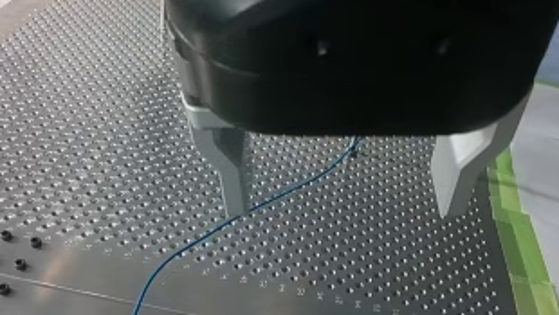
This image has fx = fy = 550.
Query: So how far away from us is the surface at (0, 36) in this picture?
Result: ~85.0 centimetres.
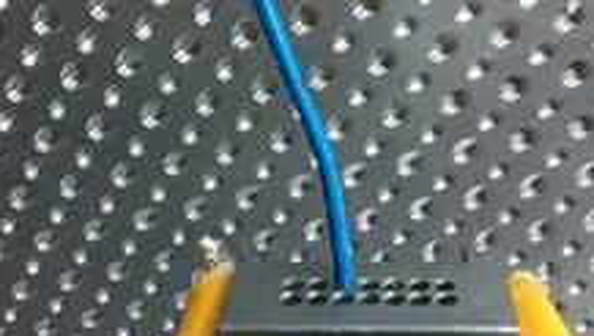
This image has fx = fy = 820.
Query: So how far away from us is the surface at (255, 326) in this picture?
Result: ~11.4 centimetres.
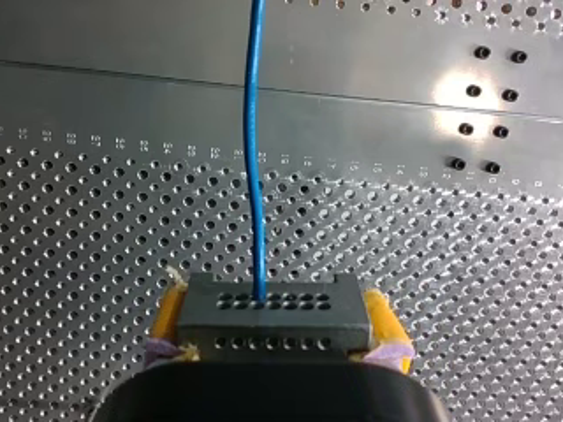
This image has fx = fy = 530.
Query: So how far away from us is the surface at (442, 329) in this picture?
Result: ~50.3 centimetres.
